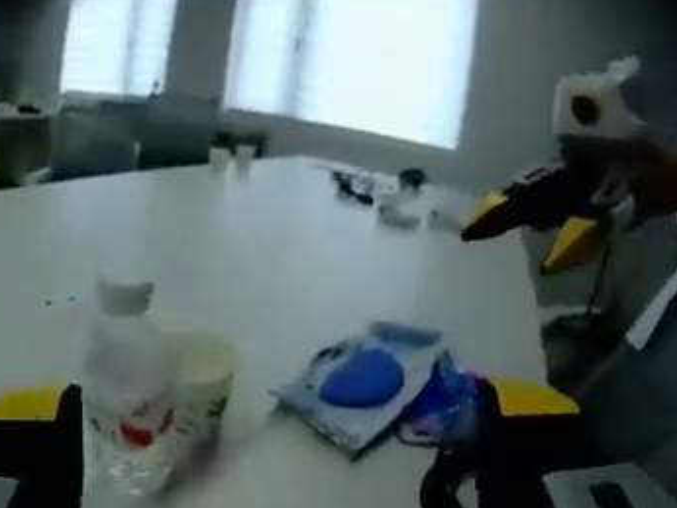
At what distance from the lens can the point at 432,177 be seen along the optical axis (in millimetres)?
2532

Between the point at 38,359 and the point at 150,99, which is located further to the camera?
the point at 150,99

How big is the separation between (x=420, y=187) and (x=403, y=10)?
1290 millimetres

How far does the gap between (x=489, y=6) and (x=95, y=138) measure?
8.132ft

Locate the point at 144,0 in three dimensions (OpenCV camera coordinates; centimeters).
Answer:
(-171.0, -231.9, 298.8)

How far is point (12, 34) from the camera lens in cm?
366.1

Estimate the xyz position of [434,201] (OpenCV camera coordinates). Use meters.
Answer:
(0.390, -0.204, 1.635)

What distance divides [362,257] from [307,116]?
83.75 inches

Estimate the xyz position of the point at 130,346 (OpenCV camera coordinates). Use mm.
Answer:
(-114, 54, 208)

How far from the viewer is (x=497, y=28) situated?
6.967ft

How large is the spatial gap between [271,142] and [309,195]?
1.72m

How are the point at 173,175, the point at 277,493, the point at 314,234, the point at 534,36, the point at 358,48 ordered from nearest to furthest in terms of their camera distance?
the point at 277,493, the point at 314,234, the point at 173,175, the point at 534,36, the point at 358,48

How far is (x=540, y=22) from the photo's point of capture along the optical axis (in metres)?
2.01

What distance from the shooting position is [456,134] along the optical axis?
2.41m

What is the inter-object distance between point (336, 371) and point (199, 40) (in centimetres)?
324.5

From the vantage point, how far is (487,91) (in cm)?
225.9

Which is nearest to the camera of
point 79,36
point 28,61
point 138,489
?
point 138,489

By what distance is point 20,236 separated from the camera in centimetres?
58.2

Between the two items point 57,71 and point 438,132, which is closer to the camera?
point 438,132

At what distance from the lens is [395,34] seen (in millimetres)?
2378

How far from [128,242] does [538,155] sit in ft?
7.50

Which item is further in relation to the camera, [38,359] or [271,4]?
[271,4]

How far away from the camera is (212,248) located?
748 mm
